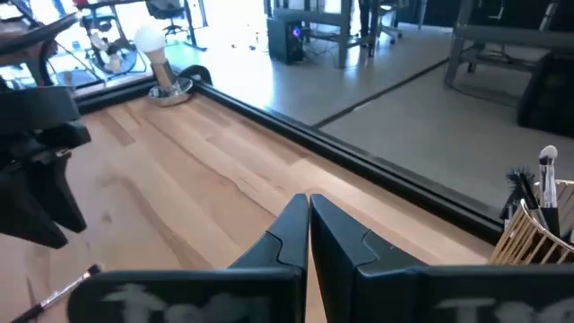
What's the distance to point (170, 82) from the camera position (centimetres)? 63.1 centimetres
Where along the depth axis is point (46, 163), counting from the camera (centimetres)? 27.1 centimetres
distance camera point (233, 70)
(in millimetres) 3439 millimetres
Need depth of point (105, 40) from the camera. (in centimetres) 338.4 centimetres
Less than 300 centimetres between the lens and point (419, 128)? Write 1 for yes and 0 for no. 1
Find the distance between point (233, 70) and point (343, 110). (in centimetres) 163.1 centimetres
